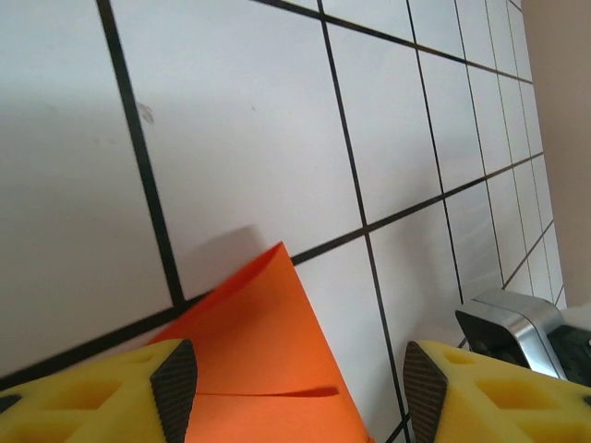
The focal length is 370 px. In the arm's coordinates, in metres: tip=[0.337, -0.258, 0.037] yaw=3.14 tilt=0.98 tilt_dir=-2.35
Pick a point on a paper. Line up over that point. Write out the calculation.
Paper: at (263, 342)
Going straight down, the gripper lands at: (233, 345)
Offset right in the picture ≈ 0.013 m
Offset up in the picture ≈ 0.000 m
Picture right, in the arm's axes = (cos(yaw), sin(yaw)) = (cos(3.14), sin(3.14)) = (-1.000, 0.002)
Picture up, in the arm's axes = (-sin(yaw), cos(yaw)) = (-0.002, -1.000)
Move = offset right × picture right + offset up × picture up = 0.013 × (-1.000, 0.002) + 0.000 × (-0.002, -1.000) = (-0.013, 0.000) m
New position = tip + move = (0.337, -0.258) + (-0.013, 0.000) = (0.324, -0.258) m
Distance to move = √((-0.013)² + 0.000²) = 0.013 m
Lined up to begin with (within 0.02 m)? 0.013 < 0.02, so yes
